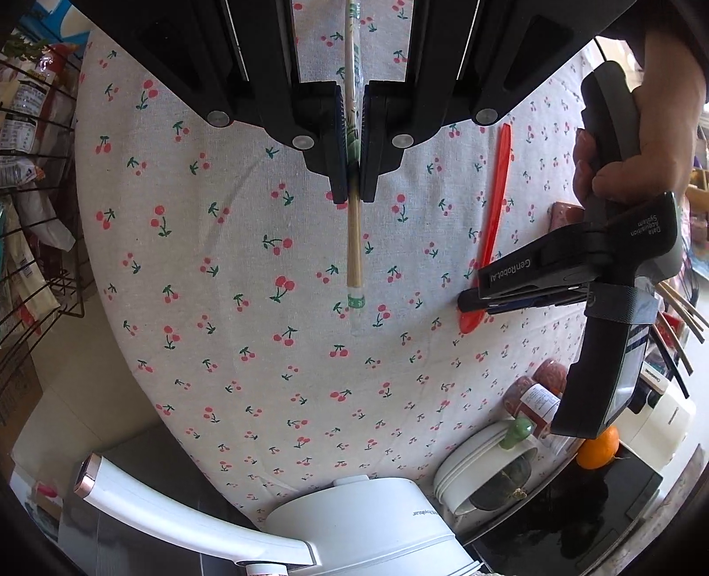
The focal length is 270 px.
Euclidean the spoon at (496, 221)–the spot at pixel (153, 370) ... 29cm.
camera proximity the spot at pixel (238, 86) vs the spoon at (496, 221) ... The spot at pixel (238, 86).
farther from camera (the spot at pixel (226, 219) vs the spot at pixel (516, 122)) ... The spot at pixel (516, 122).
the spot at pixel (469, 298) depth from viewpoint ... 20cm.
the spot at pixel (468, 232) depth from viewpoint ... 20cm.
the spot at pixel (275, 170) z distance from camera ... 14cm.
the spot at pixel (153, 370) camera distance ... 15cm.
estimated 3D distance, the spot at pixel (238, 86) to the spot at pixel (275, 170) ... 8cm.
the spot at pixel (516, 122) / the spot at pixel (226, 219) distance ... 24cm.
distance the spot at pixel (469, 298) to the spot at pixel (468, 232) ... 5cm.
